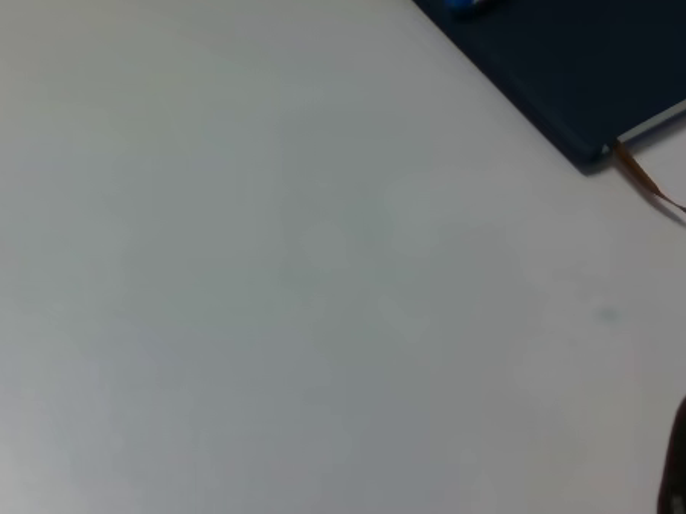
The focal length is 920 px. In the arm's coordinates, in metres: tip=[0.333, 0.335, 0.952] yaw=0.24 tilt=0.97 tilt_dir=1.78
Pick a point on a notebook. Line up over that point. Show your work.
Notebook: at (602, 46)
Where the gripper would land: below the image
Gap right in the image ≈ 0.181 m
Gap up in the image ≈ 0.283 m
Image right, in the arm's axes = (cos(yaw), sin(yaw)) = (cos(0.24), sin(0.24)) = (0.971, 0.238)
Image up, in the arm's axes = (-sin(yaw), cos(yaw)) = (-0.238, 0.971)
Move = gap right × image right + gap up × image up = 0.181 × (0.971, 0.238) + 0.283 × (-0.238, 0.971) = (0.108, 0.318) m
Target = tip + move = (0.333, 0.335) + (0.108, 0.318) = (0.441, 0.653) m
Distance to move = √(0.108² + 0.318²) = 0.336 m
Lined up already (within 0.02 m)? 0.336 ≥ 0.02, so no
